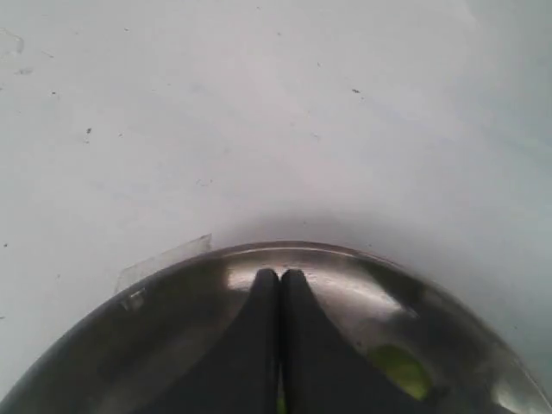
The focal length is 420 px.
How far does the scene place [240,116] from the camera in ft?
0.812

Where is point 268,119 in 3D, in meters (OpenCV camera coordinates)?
(-0.004, -0.040, 0.250)

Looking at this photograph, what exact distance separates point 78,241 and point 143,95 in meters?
0.090

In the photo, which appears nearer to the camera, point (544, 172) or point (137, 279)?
point (137, 279)

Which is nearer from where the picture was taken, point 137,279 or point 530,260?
point 137,279

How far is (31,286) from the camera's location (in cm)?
18.7

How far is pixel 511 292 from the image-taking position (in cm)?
22.7

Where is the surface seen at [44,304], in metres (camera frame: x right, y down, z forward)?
(-0.099, 0.050, 0.184)

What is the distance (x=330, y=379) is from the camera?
0.068 m

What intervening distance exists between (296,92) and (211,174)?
79 millimetres

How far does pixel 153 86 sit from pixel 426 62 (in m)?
0.185

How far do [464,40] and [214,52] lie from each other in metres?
0.186

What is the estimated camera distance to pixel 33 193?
20.7 centimetres

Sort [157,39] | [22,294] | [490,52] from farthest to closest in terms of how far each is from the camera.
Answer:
[490,52]
[157,39]
[22,294]

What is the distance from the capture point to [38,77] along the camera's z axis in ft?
0.782

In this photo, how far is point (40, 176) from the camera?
211 millimetres

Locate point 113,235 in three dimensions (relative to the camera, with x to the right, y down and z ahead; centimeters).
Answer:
(-7.7, 2.3, 20.2)

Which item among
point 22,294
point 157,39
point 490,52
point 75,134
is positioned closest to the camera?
point 22,294

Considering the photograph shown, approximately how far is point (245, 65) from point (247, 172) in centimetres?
7.5

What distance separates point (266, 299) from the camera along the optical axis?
3.78 inches

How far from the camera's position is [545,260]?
24.1 cm

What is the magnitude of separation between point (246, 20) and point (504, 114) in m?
0.184

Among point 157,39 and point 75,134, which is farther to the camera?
point 157,39
